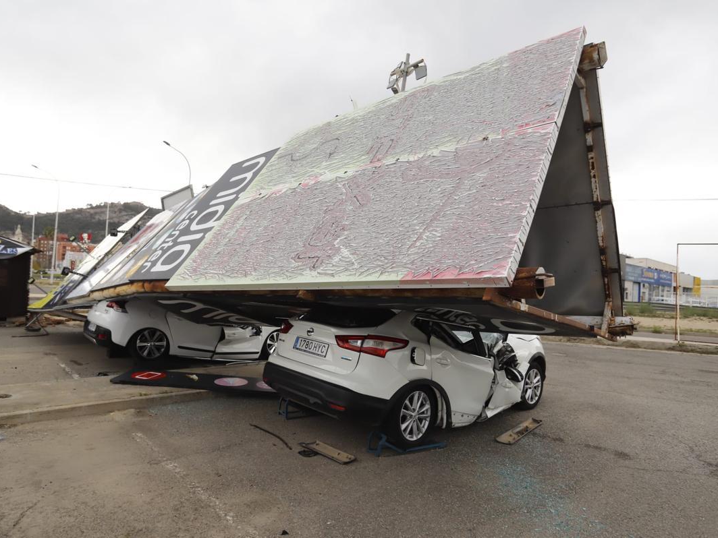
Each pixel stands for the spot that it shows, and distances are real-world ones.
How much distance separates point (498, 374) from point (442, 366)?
1197 mm

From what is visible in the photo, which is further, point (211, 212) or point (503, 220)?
point (211, 212)

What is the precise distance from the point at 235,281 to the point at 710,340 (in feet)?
65.1

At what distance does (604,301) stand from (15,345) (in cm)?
1179

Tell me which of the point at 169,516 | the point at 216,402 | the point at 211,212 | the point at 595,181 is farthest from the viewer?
the point at 211,212

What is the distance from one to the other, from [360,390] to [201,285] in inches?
82.0

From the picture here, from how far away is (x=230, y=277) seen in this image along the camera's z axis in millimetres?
4533

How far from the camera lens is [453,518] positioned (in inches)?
126

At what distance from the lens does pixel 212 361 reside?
841cm

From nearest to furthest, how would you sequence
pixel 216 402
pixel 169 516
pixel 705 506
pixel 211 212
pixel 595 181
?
pixel 169 516, pixel 705 506, pixel 595 181, pixel 216 402, pixel 211 212

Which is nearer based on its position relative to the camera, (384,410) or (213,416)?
(384,410)

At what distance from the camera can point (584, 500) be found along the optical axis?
3608 mm

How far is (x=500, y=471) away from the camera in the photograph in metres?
4.11

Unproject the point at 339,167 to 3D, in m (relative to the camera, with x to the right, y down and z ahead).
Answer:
(-0.23, -1.17, 5.12)

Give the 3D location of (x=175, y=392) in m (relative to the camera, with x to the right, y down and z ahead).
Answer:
(-2.40, 1.62, 5.74)

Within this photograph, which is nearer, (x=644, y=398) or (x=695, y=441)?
(x=695, y=441)

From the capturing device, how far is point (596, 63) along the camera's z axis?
4.01 meters

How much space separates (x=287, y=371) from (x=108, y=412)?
229cm

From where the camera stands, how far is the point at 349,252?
3644mm

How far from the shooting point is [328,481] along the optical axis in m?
3.67

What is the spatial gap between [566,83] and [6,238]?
55.1ft

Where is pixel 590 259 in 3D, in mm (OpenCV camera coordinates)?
(2678, -105, 5221)

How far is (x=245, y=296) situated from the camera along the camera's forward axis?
4956 millimetres
